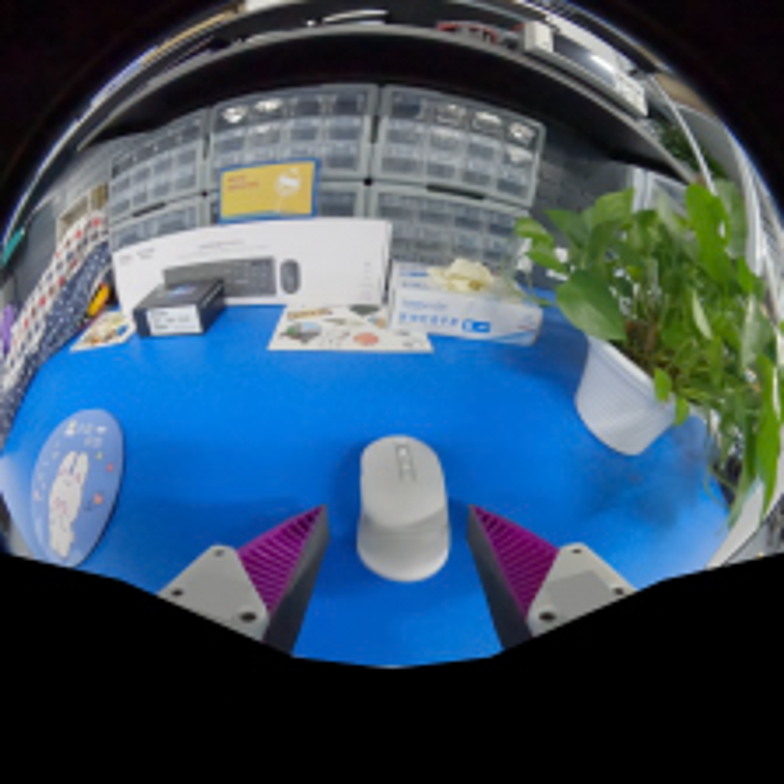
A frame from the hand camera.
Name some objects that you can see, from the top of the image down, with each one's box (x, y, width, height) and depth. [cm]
- yellow card: [220, 161, 98, 59]; 33.6 cm
- clear plastic drawer cabinet: [368, 182, 157, 91]; 45.7 cm
- clear plastic drawer cabinet: [206, 182, 162, 42]; 40.7 cm
- white keyboard box: [112, 217, 280, 98]; 41.8 cm
- small black box: [133, 280, 91, 56]; 34.4 cm
- sticker sheet: [270, 304, 160, 50]; 41.8 cm
- white computer mouse: [357, 434, 95, 147]; 17.6 cm

